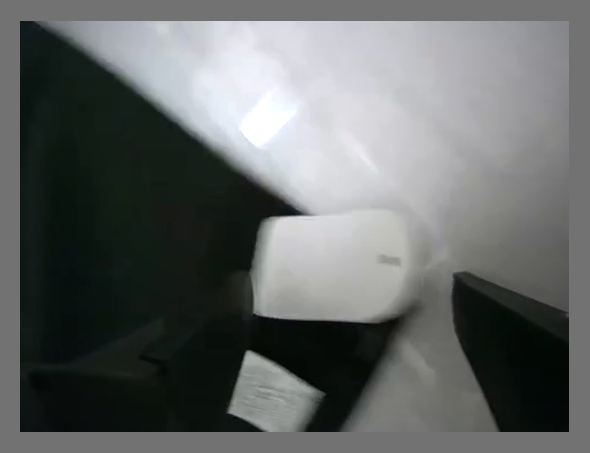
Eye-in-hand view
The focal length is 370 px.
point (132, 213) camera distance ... 17.9 cm.
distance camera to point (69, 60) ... 21.0 cm.
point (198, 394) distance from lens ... 7.1 cm.
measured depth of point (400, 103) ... 12.7 cm.
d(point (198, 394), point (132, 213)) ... 12.8 cm.
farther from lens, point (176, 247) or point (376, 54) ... Point (176, 247).
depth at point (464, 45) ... 11.7 cm.
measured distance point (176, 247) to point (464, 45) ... 13.6 cm.
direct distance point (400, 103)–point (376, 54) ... 2.0 cm.
